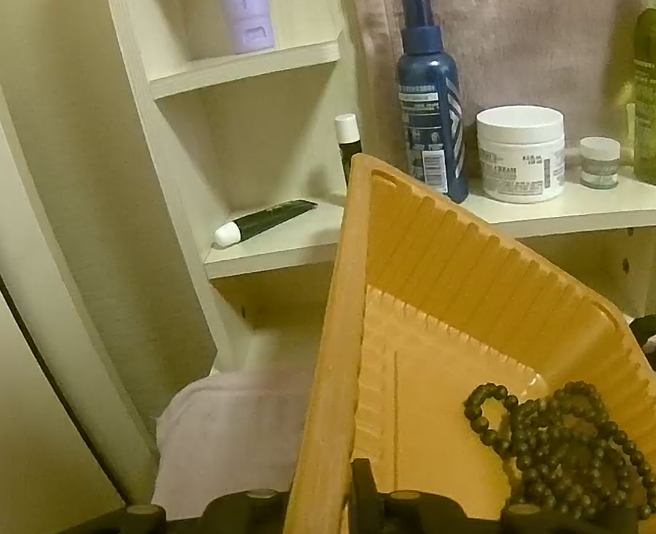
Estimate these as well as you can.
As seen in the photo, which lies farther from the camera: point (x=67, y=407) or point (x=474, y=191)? Point (x=67, y=407) is deeper.
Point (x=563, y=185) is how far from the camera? The camera is 360 millimetres from point (x=563, y=185).
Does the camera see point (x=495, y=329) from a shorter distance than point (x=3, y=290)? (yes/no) Yes.
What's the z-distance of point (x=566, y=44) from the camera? Maybe 352 millimetres.
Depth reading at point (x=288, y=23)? I'd estimate 373 millimetres.
